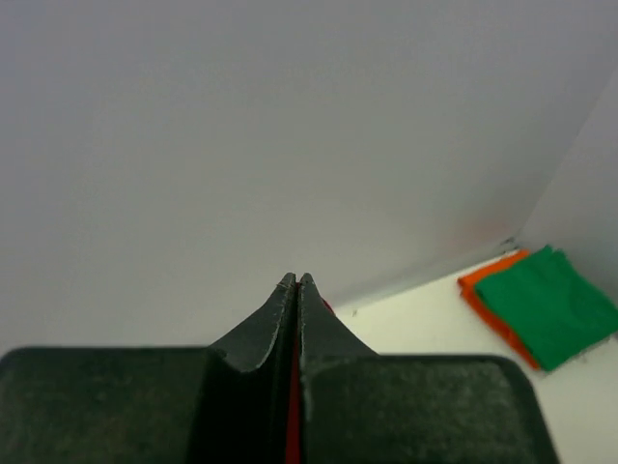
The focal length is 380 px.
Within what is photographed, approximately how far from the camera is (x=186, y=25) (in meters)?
0.33

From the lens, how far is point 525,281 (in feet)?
2.46

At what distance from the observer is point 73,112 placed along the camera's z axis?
1.117 feet

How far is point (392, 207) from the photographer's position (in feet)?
2.10

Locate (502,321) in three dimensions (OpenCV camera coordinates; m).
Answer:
(0.349, 0.161, 0.696)

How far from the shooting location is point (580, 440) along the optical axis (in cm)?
60.1

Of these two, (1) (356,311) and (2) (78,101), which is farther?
(1) (356,311)

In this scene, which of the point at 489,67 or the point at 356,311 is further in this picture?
the point at 356,311

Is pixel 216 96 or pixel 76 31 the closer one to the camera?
pixel 76 31

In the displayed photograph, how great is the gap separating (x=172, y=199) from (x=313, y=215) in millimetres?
208

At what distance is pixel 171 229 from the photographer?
0.47 metres

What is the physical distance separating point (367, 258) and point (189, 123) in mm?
423

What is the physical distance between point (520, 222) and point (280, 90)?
0.72m

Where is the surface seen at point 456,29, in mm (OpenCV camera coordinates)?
(172, -251, 456)

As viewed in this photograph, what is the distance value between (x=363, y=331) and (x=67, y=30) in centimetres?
62.3

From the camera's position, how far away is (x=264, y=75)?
393mm

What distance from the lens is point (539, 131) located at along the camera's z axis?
2.217 feet

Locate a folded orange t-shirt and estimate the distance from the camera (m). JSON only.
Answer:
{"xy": [499, 326], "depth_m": 0.707}
